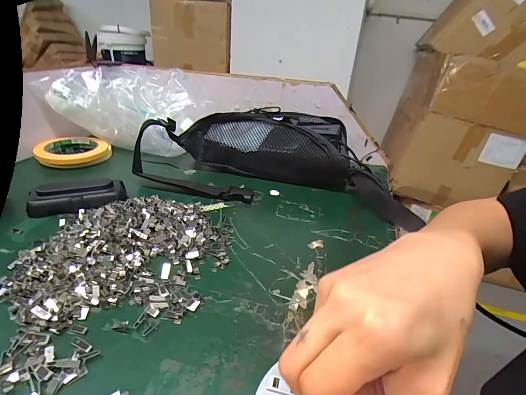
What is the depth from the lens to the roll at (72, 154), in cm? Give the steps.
Opposite edges: (32, 153), (112, 150)
Real span across the line of sight ≈ 13.5 cm
Apparent span = sqrt((112 - 32)^2 + (153 - 150)^2) = 80 px
Focal length ≈ 320 px
Distance from the camera = focal length * real span / apparent span = 320 * 13.5 / 80 = 54.0 cm
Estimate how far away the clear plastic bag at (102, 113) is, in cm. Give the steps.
Opposite edges: (44, 103), (193, 103)
Real span across the line of sight ≈ 25.5 cm
Apparent span = 193 - 44 = 149 px
Distance from the camera = focal length * real span / apparent span = 320 * 25.5 / 149 = 54.8 cm
